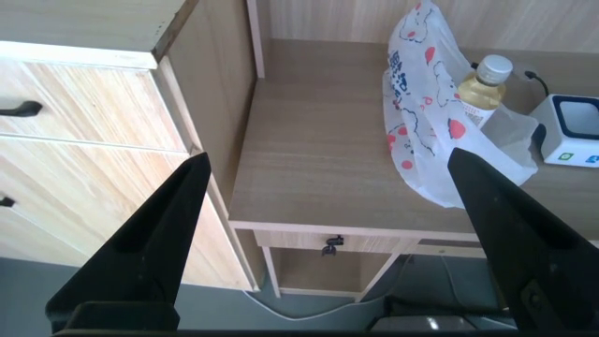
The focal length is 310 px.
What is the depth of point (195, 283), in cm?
101.1
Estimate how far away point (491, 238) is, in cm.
10.3
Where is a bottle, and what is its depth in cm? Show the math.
Position in the image: (481, 89)
Endpoints: (469, 74), (501, 99)
Span in pixels = sqrt((501 - 469)^2 + (99 - 74)^2) = 41 px
Actual span: about 5.8 cm
Distance from the camera = focal length * actual span / span in pixels = 310 * 5.8 / 41 = 43.9 cm
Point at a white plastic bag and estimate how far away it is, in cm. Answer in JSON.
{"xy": [429, 126], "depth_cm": 46.7}
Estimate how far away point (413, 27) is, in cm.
54.0
